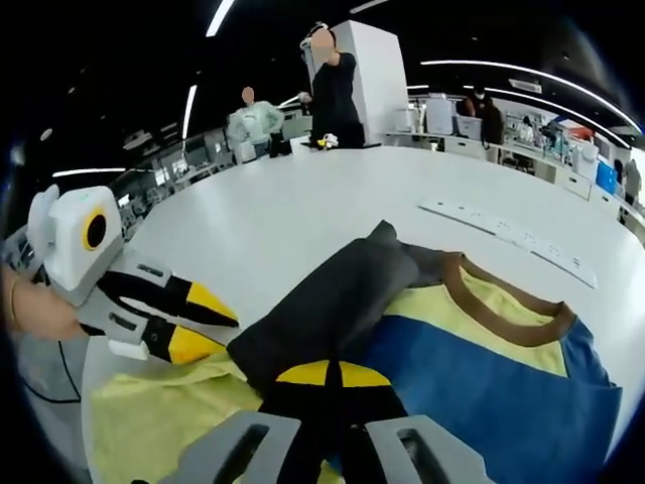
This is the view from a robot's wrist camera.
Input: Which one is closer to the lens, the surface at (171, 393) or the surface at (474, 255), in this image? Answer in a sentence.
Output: Depth-wise, of the surface at (171, 393) and the surface at (474, 255), the nearer is the surface at (171, 393).
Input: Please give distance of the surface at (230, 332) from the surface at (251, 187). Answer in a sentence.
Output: Going straight from the surface at (230, 332) to the surface at (251, 187) covers 21.0 inches.
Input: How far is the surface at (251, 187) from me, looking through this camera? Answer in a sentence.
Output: Seen from the camera, the surface at (251, 187) lies at a depth of 23.0 inches.
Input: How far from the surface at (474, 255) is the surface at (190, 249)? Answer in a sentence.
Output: The Euclidean distance from the surface at (190, 249) to the surface at (474, 255) measures 16.0 inches.
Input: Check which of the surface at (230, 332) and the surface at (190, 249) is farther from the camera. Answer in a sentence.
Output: Of the surface at (230, 332) and the surface at (190, 249), the more distant from the viewpoint is the surface at (190, 249).
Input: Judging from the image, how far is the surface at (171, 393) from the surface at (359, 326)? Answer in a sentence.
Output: The distance of the surface at (171, 393) from the surface at (359, 326) is about 6.0 inches.
